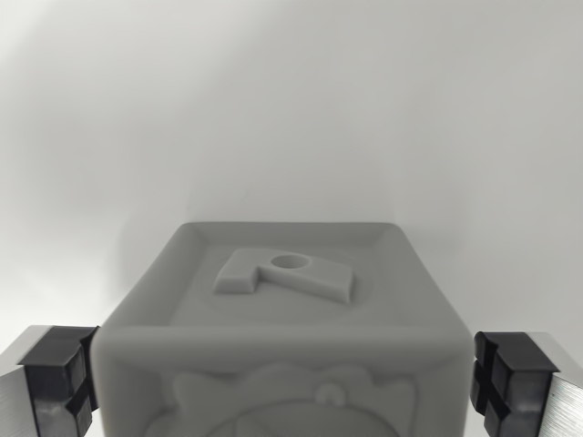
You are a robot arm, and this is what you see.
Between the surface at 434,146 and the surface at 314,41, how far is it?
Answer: 3.7 centimeters.
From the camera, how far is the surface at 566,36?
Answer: 10.4 centimeters.
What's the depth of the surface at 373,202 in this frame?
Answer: 11.5 centimeters.
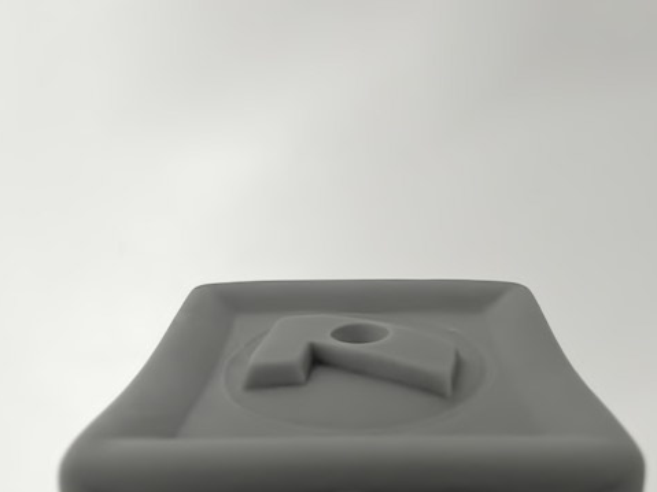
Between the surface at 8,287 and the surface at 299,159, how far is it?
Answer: 11.7 centimeters.
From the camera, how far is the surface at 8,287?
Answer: 26.3 centimeters.
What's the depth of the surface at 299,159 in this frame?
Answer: 24.4 centimeters.
